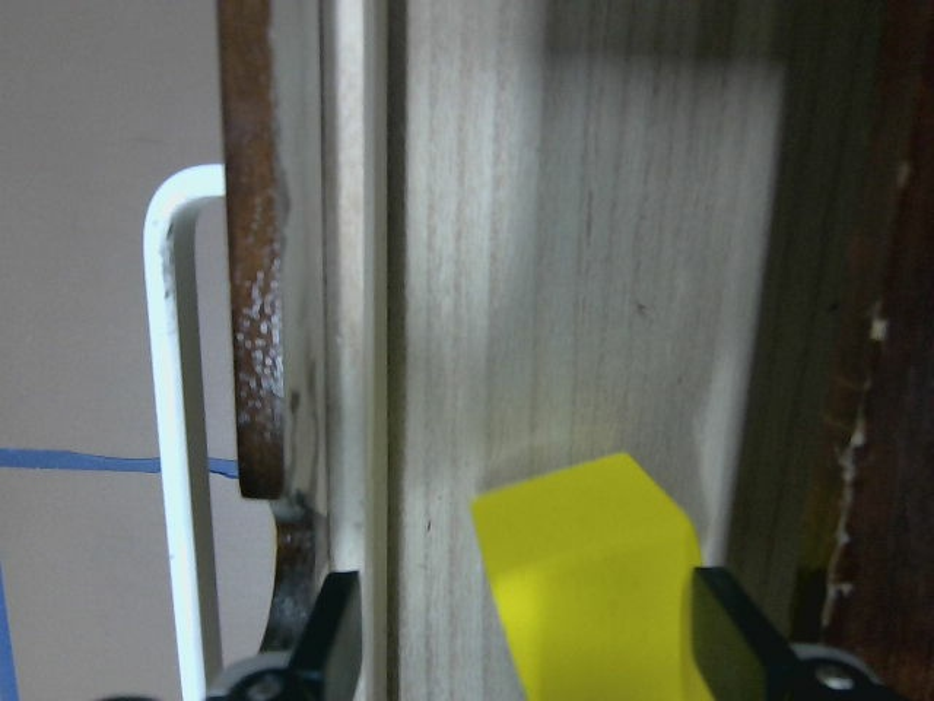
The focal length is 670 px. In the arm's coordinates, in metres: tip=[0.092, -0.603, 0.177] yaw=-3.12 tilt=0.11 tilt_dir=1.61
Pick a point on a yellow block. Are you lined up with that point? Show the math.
Yellow block: pixel (584, 571)
Where the gripper would land: (519, 569)
Offset right in the image ≈ 0.016 m
Offset up in the image ≈ 0.001 m
Image right, in the arm's axes = (cos(yaw), sin(yaw)) = (cos(-3.12), sin(-3.12)) = (-1.000, -0.022)
Image up, in the arm's axes = (-sin(yaw), cos(yaw)) = (0.022, -1.000)
Move = offset right × image right + offset up × image up = 0.016 × (-1.000, -0.022) + 0.001 × (0.022, -1.000) = (-0.016, -0.001) m
New position = tip + move = (0.092, -0.603) + (-0.016, -0.001) = (0.076, -0.604) m
Distance to move = √((-0.016)² + (-0.001)²) = 0.016 m
Lined up (within 0.02 m)? 0.016 < 0.02, so yes
